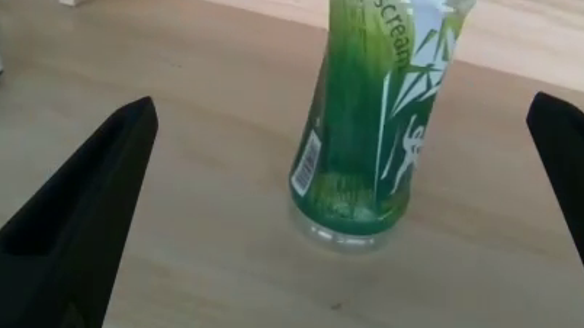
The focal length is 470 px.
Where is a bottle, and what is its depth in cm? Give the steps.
Position in the image: (390, 103)
Opposite edges: (327, 34), (447, 67)
Apparent span = √((447 - 327)² + (67 - 34)²) = 124 px
Physical span ≈ 5.7 cm
Distance from the camera = focal length · physical span / apparent span = 470 · 5.7 / 124 = 21.6 cm
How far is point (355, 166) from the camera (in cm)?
23.4
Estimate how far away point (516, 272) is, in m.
0.278
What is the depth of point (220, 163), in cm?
32.0
